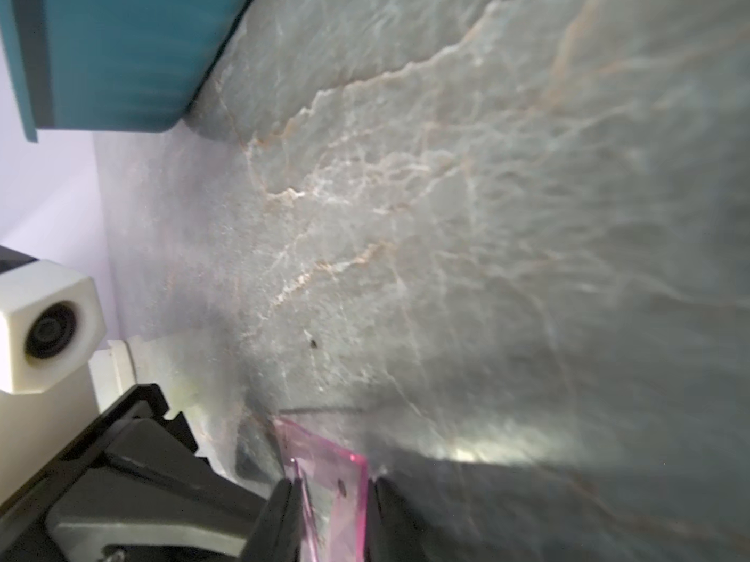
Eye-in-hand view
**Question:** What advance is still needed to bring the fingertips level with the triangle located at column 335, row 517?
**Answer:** About 12 mm.

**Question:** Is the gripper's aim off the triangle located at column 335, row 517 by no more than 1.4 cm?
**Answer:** No.

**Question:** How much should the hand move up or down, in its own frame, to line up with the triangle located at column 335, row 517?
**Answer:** 25 mm down.

